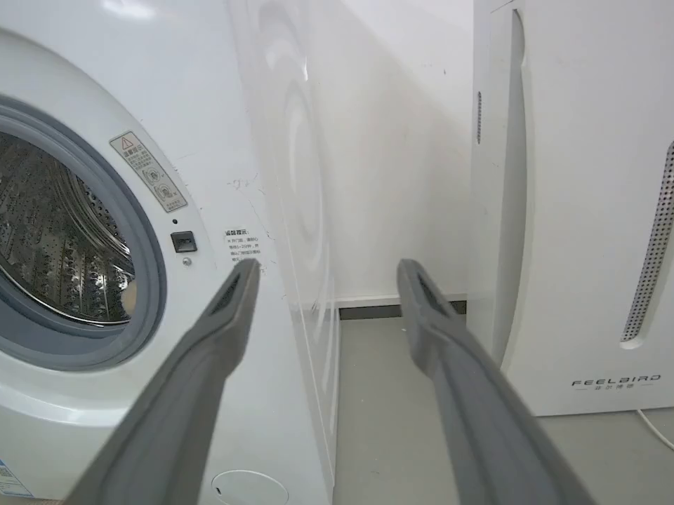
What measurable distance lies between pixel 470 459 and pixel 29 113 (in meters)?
0.423

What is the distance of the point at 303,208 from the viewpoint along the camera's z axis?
0.495 m

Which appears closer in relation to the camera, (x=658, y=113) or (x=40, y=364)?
(x=658, y=113)

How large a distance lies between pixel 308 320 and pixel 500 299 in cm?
32.7

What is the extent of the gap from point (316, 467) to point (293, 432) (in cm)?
7.7

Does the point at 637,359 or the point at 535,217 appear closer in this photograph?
the point at 535,217

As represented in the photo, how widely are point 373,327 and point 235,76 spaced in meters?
0.788

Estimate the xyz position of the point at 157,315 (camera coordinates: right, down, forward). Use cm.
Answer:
(-20.8, 7.4, 38.9)

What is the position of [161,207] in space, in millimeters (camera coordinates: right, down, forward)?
(-172, -44, 330)

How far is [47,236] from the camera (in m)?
0.656

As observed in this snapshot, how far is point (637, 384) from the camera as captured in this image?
23.21 inches

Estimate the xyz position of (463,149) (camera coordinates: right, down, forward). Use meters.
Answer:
(0.285, -0.233, 0.786)

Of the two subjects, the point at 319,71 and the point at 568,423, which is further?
the point at 319,71

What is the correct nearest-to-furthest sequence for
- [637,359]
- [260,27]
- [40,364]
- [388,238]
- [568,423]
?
[260,27]
[40,364]
[637,359]
[568,423]
[388,238]

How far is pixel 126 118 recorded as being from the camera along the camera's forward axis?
0.961 ft

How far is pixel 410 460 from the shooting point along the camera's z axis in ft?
1.998

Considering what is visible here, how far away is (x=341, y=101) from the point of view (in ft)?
2.489

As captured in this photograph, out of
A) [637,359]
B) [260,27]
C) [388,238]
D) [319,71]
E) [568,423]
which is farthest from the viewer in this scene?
[388,238]

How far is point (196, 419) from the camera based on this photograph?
65 mm

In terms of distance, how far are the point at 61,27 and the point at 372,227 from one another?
0.703m

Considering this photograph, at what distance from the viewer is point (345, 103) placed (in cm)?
76.0

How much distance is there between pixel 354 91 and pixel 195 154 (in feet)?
1.834

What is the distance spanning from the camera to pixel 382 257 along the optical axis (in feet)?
2.964
